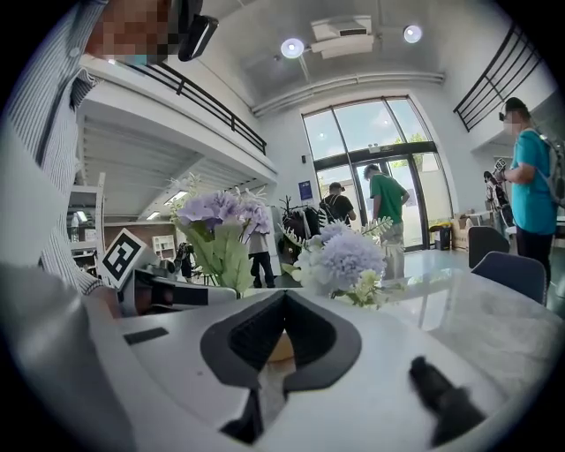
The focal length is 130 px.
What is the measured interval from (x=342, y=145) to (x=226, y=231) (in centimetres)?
398.5

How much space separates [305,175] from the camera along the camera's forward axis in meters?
3.254

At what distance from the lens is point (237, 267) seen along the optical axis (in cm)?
18.4

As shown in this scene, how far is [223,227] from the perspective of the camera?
0.544 ft

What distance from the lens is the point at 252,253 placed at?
2.458 m

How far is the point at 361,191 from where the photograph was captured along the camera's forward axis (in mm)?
3060

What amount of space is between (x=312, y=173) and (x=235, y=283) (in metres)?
3.419

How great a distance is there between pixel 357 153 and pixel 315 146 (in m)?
1.146

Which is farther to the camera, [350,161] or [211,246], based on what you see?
[350,161]

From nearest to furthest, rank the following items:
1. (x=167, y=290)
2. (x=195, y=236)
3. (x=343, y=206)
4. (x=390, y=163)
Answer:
(x=167, y=290) < (x=195, y=236) < (x=343, y=206) < (x=390, y=163)

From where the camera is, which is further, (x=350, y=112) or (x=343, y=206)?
(x=350, y=112)

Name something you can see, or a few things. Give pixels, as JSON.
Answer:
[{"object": "dark chair", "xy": [518, 275]}]

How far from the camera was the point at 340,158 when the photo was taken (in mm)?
3153

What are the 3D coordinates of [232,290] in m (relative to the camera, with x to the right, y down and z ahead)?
(-0.068, 0.086, 0.157)

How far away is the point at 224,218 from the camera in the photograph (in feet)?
0.548

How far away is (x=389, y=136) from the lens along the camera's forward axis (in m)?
2.600

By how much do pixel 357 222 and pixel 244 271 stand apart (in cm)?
343.4

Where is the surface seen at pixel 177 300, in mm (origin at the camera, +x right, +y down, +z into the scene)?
(-123, 87, 117)
